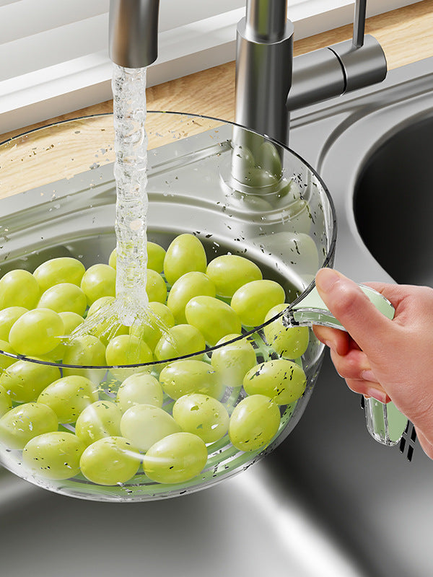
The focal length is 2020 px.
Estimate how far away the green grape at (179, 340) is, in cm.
96.2
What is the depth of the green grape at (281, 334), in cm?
92.0
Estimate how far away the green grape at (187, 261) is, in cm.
104.6
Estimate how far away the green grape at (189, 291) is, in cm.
101.9
